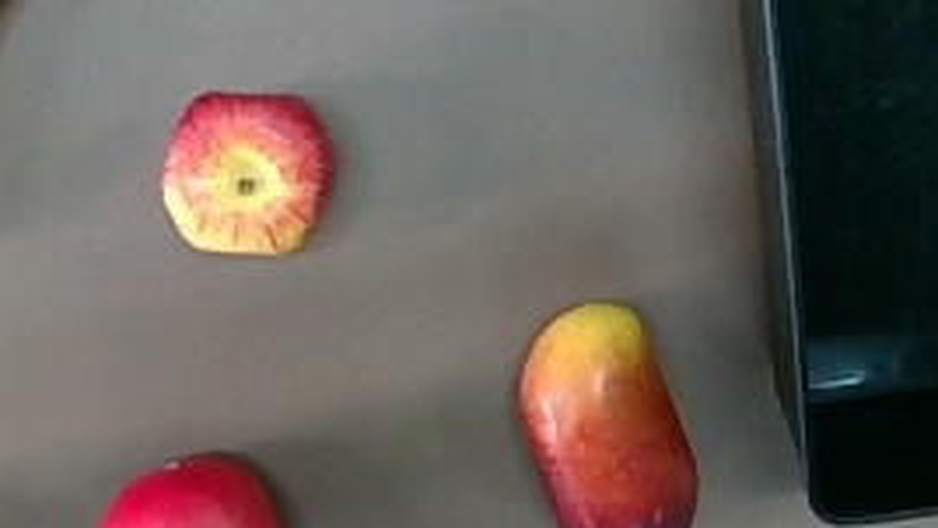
(1) So how far away from us is the apple @ 253,155 in this picture?
Solution: 0.510 meters.
(2) the apple @ 253,155, width
Solution: 0.062 meters.
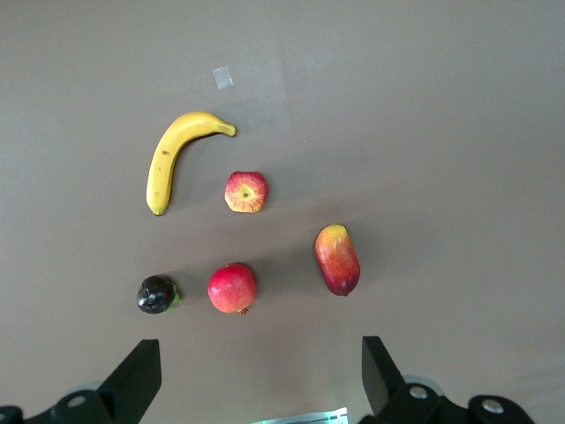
(3) So how far away from us is the apple @ 245,187 in this picture?
Solution: 0.510 meters.
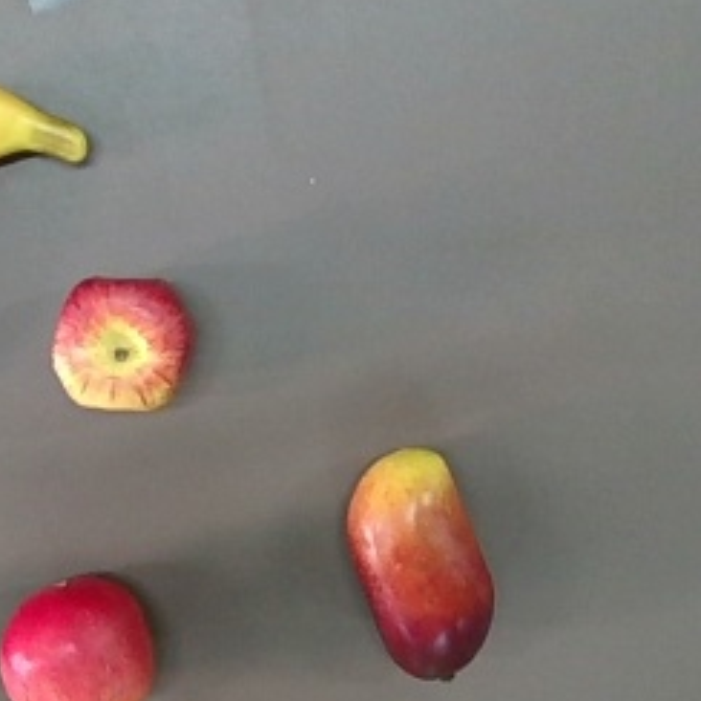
(4) So how far away from us is the apple @ 124,328 in this picture?
Solution: 0.511 meters.
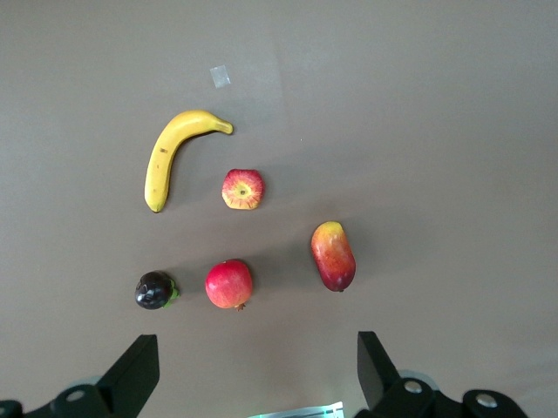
(5) So how far away from us is the apple @ 242,185 in this picture?
Solution: 0.510 meters.
